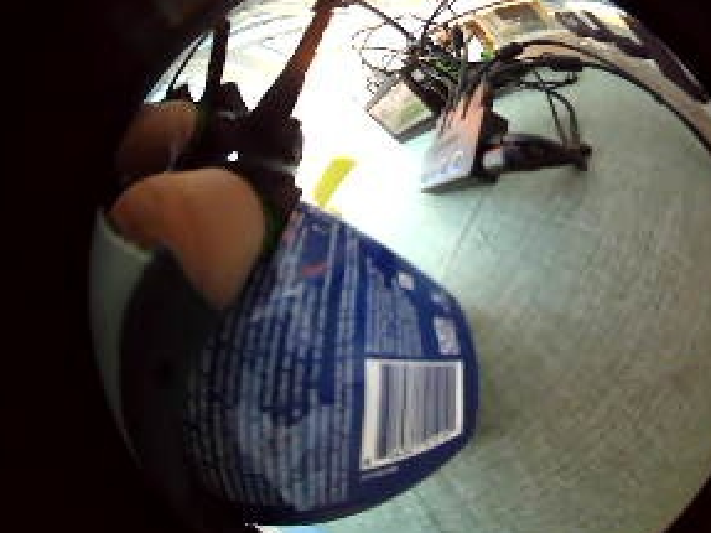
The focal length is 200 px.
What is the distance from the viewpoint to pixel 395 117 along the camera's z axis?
0.271 meters

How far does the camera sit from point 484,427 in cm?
6.1

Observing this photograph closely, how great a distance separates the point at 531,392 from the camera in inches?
1.94

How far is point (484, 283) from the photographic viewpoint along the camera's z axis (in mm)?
92

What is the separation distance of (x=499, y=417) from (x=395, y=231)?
0.184 meters

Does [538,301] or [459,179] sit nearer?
[538,301]

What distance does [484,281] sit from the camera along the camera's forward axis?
93 millimetres

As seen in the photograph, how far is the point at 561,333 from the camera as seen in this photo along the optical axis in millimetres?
47

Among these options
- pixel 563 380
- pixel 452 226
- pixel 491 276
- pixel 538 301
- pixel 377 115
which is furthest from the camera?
pixel 377 115

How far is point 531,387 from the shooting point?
0.165ft

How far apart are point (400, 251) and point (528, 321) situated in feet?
0.430

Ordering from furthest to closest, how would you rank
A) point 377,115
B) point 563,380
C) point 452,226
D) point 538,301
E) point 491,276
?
point 377,115 > point 452,226 > point 491,276 > point 538,301 > point 563,380

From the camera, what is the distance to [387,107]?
0.839 ft

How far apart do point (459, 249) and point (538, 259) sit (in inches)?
2.14

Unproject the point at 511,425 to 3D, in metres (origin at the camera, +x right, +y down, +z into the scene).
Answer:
(0.061, 0.070, 0.050)

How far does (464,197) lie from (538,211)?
0.062m

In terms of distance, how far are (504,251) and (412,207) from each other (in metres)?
0.121

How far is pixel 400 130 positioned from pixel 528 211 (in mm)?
301

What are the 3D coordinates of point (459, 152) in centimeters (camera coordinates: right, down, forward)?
(5.4, -6.6, 9.2)

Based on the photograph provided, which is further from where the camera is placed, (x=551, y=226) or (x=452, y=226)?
(x=452, y=226)

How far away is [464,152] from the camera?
86mm

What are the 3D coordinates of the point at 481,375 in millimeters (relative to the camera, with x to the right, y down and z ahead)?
(57, 54, 74)

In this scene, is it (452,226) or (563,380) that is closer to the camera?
(563,380)
